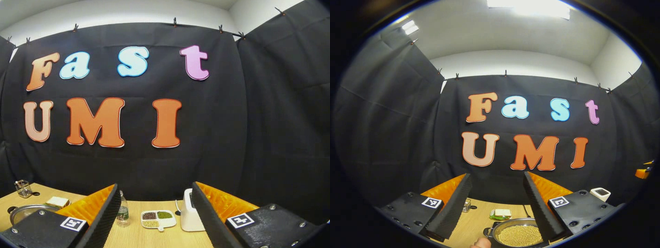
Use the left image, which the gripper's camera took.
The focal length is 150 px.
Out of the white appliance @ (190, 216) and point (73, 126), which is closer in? I'd say the white appliance @ (190, 216).
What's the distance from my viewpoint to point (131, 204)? It's 68.8 cm away.
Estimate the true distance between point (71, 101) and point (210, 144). Around 80.4 cm, point to point.
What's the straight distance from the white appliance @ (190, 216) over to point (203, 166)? 40.1 cm
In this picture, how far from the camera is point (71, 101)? Its depth is about 70.7 cm.
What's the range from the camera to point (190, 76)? Around 80.4 cm.
